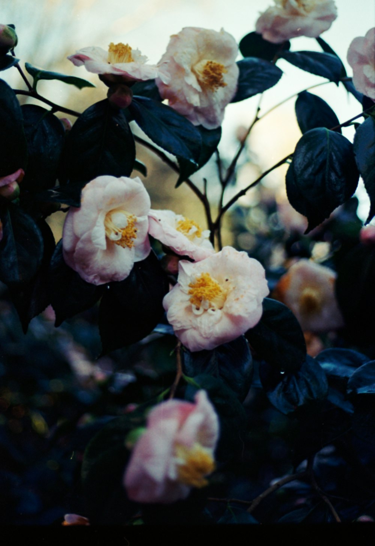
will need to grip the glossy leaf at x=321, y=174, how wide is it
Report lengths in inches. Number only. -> 2.1
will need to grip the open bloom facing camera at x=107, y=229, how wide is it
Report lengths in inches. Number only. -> 3.1
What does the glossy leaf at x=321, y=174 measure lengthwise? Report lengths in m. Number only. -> 0.080
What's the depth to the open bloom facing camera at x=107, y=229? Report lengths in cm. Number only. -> 43.1
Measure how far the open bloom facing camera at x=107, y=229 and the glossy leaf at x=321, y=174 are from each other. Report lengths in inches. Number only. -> 6.8
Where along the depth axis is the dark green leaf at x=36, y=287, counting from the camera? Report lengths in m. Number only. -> 0.459
